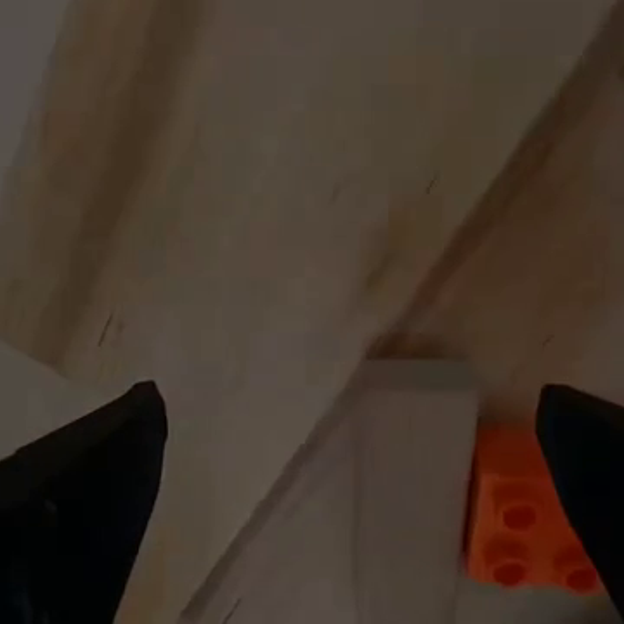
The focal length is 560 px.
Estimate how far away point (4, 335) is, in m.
0.142
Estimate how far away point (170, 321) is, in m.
0.136
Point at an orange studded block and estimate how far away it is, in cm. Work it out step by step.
Position in the image: (526, 552)
Edges: (533, 434), (533, 585)
Apparent size = 585 - 434 = 151 px
Actual size ≈ 3.5 cm
Depth = focal length * actual size / apparent size = 560 * 3.5 / 151 = 13.0 cm
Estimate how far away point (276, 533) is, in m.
0.158
